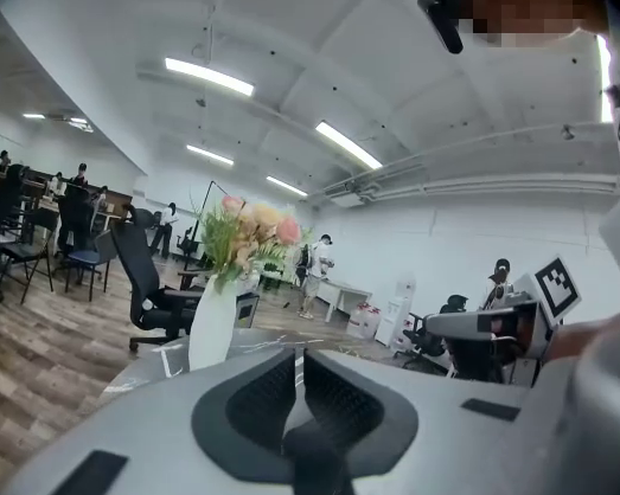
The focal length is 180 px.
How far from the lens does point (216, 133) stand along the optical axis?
3.782 metres

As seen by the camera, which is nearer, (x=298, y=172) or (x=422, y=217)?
(x=422, y=217)

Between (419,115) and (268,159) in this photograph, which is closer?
(419,115)

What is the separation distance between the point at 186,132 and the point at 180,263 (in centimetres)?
356.0

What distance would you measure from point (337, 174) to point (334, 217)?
1381 millimetres

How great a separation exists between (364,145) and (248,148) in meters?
2.964

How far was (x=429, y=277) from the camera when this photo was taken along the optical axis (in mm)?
2737

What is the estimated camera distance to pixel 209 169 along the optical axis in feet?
15.464

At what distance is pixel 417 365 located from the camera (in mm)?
2012

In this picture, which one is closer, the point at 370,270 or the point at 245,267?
the point at 245,267

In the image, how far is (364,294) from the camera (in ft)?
11.466

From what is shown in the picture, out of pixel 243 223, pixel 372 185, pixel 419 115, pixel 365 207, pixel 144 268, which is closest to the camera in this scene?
pixel 243 223

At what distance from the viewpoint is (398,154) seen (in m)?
3.295

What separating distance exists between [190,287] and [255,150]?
170.01 inches

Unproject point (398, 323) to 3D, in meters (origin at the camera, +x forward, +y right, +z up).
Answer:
(2.690, 1.515, -1.262)

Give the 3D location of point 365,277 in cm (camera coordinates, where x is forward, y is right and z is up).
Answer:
(388.2, 125.4, -66.6)

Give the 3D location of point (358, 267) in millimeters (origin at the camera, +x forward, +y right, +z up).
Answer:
(4172, 1162, -458)

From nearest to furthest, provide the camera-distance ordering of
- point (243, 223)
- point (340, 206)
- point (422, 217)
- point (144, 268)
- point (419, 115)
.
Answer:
point (243, 223) < point (144, 268) < point (419, 115) < point (422, 217) < point (340, 206)

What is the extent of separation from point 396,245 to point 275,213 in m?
3.749

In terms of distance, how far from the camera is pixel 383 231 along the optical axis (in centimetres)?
388.9

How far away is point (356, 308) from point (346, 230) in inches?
98.63

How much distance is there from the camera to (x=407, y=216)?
3.484m

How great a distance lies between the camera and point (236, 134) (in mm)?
3769
